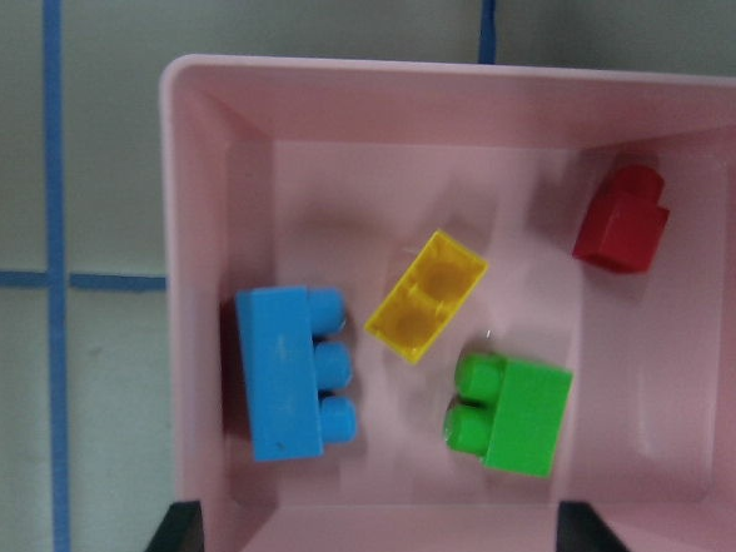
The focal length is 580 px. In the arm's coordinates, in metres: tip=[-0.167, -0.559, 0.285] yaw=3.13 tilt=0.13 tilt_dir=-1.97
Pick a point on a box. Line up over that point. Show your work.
Box: at (314, 172)
Going straight down, the gripper lands at: (345, 395)
Offset right in the picture ~ -0.017 m
Offset up in the picture ~ 0.147 m
Picture right, in the arm's axes = (cos(yaw), sin(yaw)) = (cos(3.13), sin(3.13)) = (-1.000, 0.012)
Picture up, in the arm's axes = (-sin(yaw), cos(yaw)) = (-0.012, -1.000)
Move = offset right * picture right + offset up * picture up = -0.017 * (-1.000, 0.012) + 0.147 * (-0.012, -1.000) = (0.015, -0.147) m
Goal = tip + move = (-0.167, -0.559) + (0.015, -0.147) = (-0.152, -0.706) m
Length of the move = sqrt(0.015**2 + (-0.147)**2) = 0.148 m
Lined up to begin with (within 0.02 m)? 0.148 >= 0.02, so no
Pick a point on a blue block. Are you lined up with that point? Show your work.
Blue block: at (289, 368)
Going straight down, the gripper lands at: (345, 395)
Offset right in the picture ~ -0.034 m
Offset up in the picture ~ 0.021 m
Picture right, in the arm's axes = (cos(yaw), sin(yaw)) = (cos(3.13), sin(3.13)) = (-1.000, 0.012)
Picture up, in the arm's axes = (-sin(yaw), cos(yaw)) = (-0.012, -1.000)
Move = offset right * picture right + offset up * picture up = -0.034 * (-1.000, 0.012) + 0.021 * (-0.012, -1.000) = (0.034, -0.021) m
Goal = tip + move = (-0.167, -0.559) + (0.034, -0.021) = (-0.133, -0.580) m
Length of the move = sqrt(0.034**2 + (-0.021)**2) = 0.040 m
Lined up (within 0.02 m)? 0.040 >= 0.02, so no
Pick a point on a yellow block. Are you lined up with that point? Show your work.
Yellow block: at (439, 281)
Going straight down, the gripper lands at: (345, 395)
Offset right in the picture ~ 0.059 m
Offset up in the picture ~ 0.072 m
Picture right, in the arm's axes = (cos(yaw), sin(yaw)) = (cos(3.13), sin(3.13)) = (-1.000, 0.012)
Picture up, in the arm's axes = (-sin(yaw), cos(yaw)) = (-0.012, -1.000)
Move = offset right * picture right + offset up * picture up = 0.059 * (-1.000, 0.012) + 0.072 * (-0.012, -1.000) = (-0.060, -0.071) m
Goal = tip + move = (-0.167, -0.559) + (-0.060, -0.071) = (-0.227, -0.630) m
Length of the move = sqrt((-0.060)**2 + (-0.071)**2) = 0.093 m
Lined up (within 0.02 m)? 0.093 >= 0.02, so no
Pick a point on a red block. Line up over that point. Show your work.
Red block: at (626, 219)
Going straight down, the gripper lands at: (345, 395)
Offset right in the picture ~ 0.175 m
Offset up in the picture ~ 0.107 m
Picture right, in the arm's axes = (cos(yaw), sin(yaw)) = (cos(3.13), sin(3.13)) = (-1.000, 0.012)
Picture up, in the arm's axes = (-sin(yaw), cos(yaw)) = (-0.012, -1.000)
Move = offset right * picture right + offset up * picture up = 0.175 * (-1.000, 0.012) + 0.107 * (-0.012, -1.000) = (-0.176, -0.105) m
Goal = tip + move = (-0.167, -0.559) + (-0.176, -0.105) = (-0.343, -0.664) m
Length of the move = sqrt((-0.176)**2 + (-0.105)**2) = 0.205 m
Lined up to begin with (within 0.02 m)? 0.205 >= 0.02, so no
